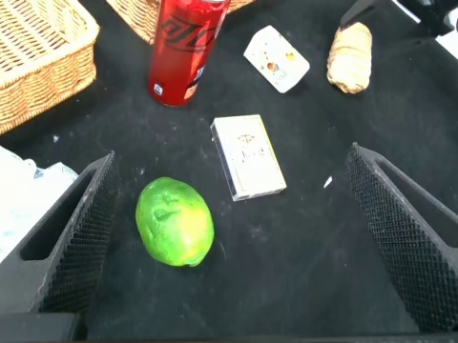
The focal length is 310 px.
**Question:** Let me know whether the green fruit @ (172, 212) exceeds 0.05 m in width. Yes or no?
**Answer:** yes

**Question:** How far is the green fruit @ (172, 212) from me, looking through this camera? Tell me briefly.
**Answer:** The estimated depth of the green fruit @ (172, 212) from the camera is 25.2 cm.

